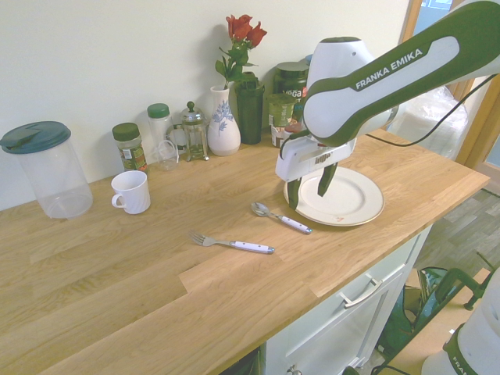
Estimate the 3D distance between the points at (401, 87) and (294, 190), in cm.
32.9
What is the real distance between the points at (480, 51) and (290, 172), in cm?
34.4
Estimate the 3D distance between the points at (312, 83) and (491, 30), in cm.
27.3
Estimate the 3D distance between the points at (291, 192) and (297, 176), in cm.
5.9
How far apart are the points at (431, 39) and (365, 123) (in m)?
0.121
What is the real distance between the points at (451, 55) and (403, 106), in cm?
16.2
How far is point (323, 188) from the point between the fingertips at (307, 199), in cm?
4.6
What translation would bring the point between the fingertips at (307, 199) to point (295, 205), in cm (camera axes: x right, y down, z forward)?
-3.3, 1.2, -3.6
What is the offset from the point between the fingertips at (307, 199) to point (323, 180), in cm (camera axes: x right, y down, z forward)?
3.7, -4.3, -0.6
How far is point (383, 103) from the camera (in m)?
0.372
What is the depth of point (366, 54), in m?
0.478
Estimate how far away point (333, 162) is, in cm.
65.7
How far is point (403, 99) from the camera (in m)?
0.359
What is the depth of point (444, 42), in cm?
31.2
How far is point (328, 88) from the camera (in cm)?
41.6
